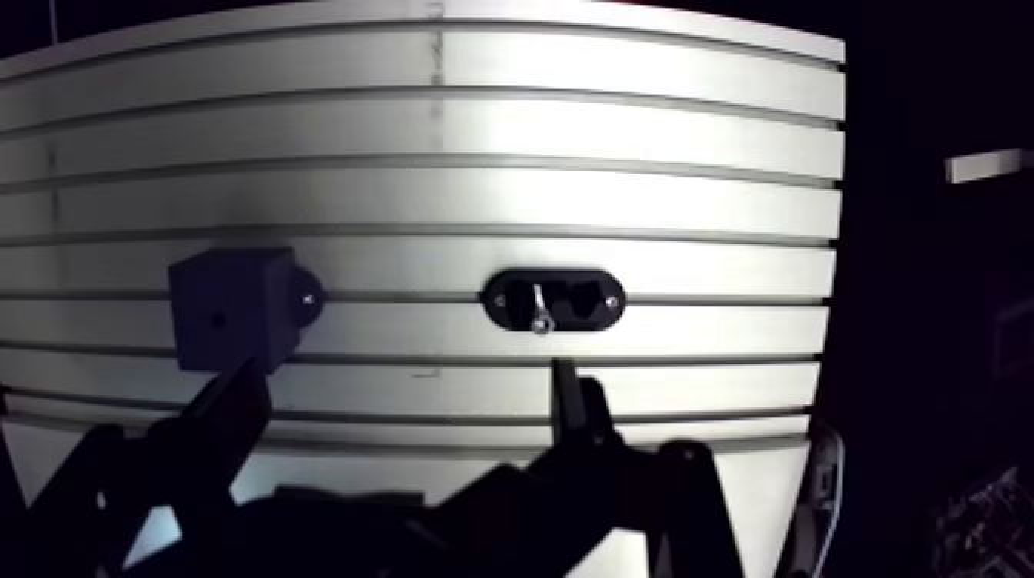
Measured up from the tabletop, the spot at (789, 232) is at 0.000m.
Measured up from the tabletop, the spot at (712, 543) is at 0.347m.
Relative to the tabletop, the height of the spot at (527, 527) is 0.342m.
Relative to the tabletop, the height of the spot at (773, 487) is 0.016m.
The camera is 0.424m above the tabletop.
